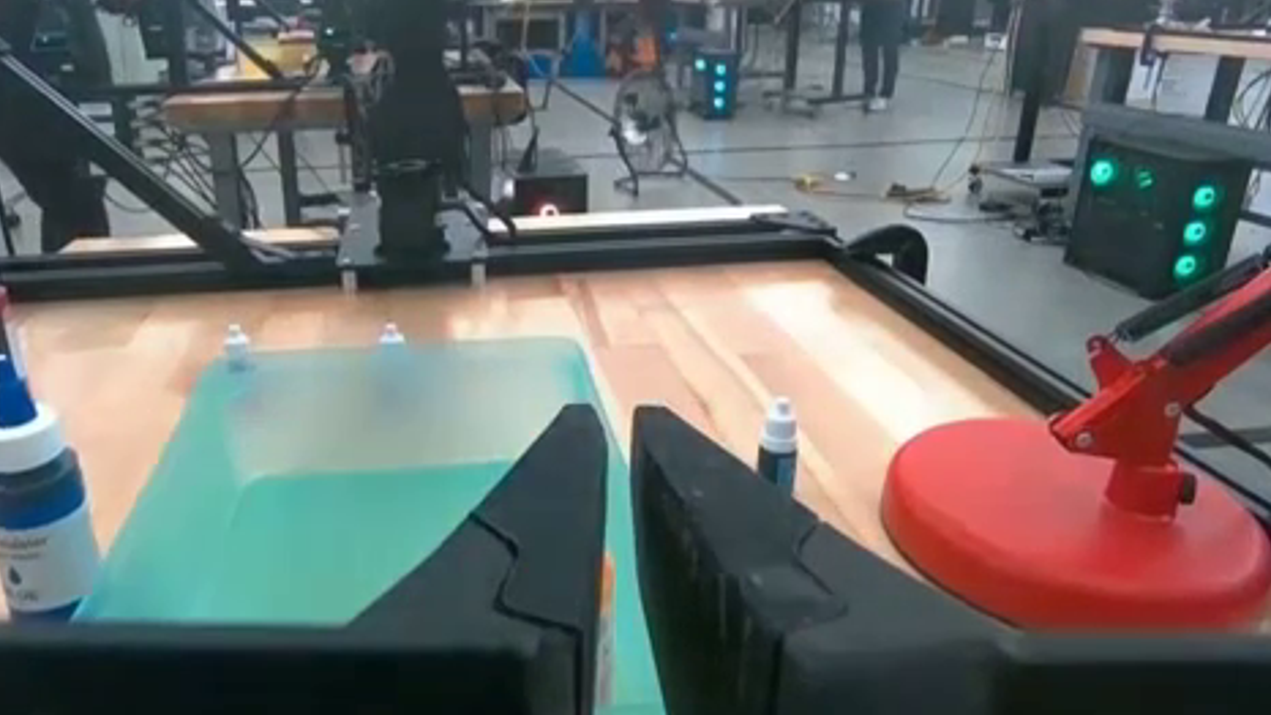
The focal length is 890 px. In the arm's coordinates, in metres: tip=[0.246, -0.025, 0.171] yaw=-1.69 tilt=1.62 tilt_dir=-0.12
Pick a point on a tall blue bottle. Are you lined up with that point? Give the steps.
Tall blue bottle: at (28, 476)
Where the gripper would land if lowered straight down: below the picture
Offset right in the picture ≈ -0.170 m
Offset up in the picture ≈ 0.150 m
Picture right, in the arm's axes = (cos(yaw), sin(yaw)) = (cos(-1.69), sin(-1.69)) = (-0.119, -0.993)
Picture up, in the arm's axes = (-sin(yaw), cos(yaw)) = (0.993, -0.119)
Move = offset right · picture right + offset up · picture up = -0.170 · (-0.119, -0.993) + 0.150 · (0.993, -0.119) = (0.169, 0.151) m
Goal = tip + move = (0.246, -0.025) + (0.169, 0.151) = (0.415, 0.126) m
Length of the move = √(0.169² + 0.151²) = 0.227 m
Lined up (within 0.02 m)? 0.227 ≥ 0.02, so no
